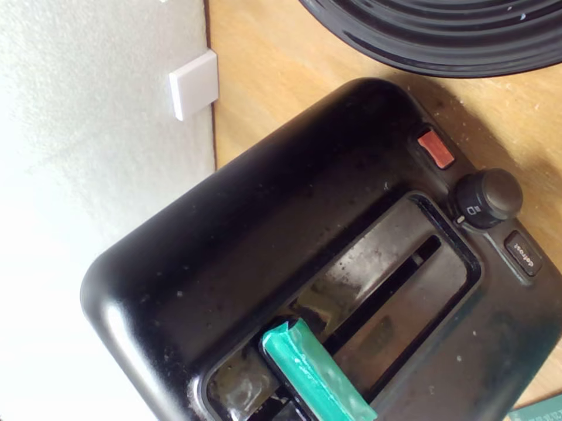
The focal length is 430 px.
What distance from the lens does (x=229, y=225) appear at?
0.626 feet

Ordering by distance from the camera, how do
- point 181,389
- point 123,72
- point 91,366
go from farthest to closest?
1. point 91,366
2. point 123,72
3. point 181,389

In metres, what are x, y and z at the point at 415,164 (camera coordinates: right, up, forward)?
(0.067, 0.023, 0.220)

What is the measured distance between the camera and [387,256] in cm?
20.2

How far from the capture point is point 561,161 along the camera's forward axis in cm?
21.3

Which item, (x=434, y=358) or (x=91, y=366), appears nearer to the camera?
(x=434, y=358)

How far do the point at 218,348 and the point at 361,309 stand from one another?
65 mm

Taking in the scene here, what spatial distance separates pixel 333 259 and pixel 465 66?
0.109 meters

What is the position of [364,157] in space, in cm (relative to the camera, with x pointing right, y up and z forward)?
(4.1, 2.6, 21.5)

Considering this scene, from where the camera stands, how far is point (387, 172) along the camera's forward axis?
0.215 meters

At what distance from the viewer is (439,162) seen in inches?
8.78

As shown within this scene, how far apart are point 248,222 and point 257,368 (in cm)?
6.2

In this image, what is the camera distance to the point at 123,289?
178 millimetres

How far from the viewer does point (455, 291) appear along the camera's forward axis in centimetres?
20.5

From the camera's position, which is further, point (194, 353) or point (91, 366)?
point (91, 366)

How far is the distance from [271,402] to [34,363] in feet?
1.407

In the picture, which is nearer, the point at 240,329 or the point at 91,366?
the point at 240,329

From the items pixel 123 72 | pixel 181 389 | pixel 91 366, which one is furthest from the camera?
pixel 91 366

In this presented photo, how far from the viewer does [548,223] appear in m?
0.237

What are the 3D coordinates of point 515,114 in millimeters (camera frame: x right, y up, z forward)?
(116, 47, 219)

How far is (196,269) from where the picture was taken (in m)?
0.182

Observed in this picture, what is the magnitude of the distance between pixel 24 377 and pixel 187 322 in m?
0.420

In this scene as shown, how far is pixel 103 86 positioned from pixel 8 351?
0.339 meters
